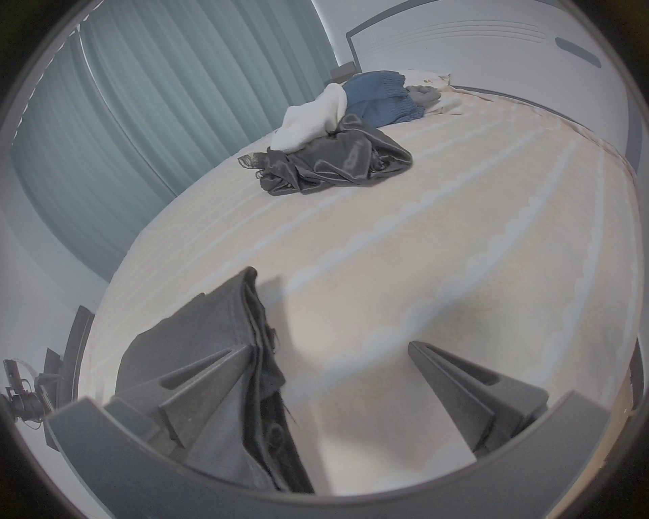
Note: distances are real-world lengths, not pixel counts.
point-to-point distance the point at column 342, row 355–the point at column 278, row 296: 7.2cm
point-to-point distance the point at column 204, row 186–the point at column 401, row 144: 75.4cm
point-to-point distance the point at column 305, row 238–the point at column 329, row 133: 19.2cm
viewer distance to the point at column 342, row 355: 9.8cm
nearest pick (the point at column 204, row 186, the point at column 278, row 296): The point at column 278, row 296
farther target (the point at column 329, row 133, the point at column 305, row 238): The point at column 329, row 133
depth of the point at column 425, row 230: 12.9cm
